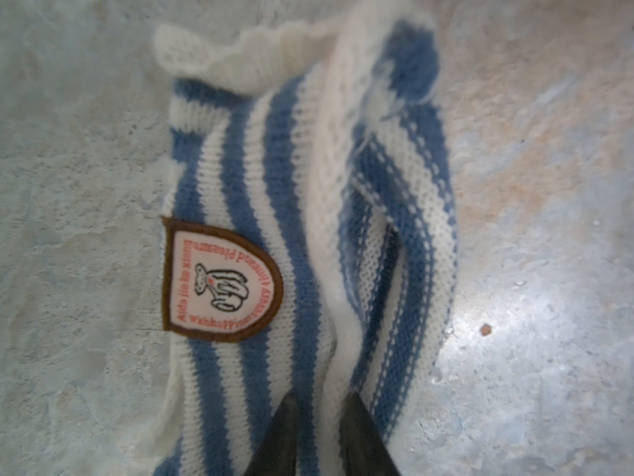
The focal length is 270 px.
Straight-line distance, point (503, 18) to point (165, 131) in inches? 4.5 in.
Find the distance between point (576, 414) and the camera. (Unit: inches) 3.6 in.
Camera distance of point (497, 430) in inches? 3.8 in.
Give me the direct distance from point (44, 408) to point (350, 445). (Unit: inches) 6.0 in.
Which one is closer up, point (44, 408) or point (350, 445)? Point (350, 445).
Along the viewing direction, how far away is point (503, 18) in inches? 3.2 in.
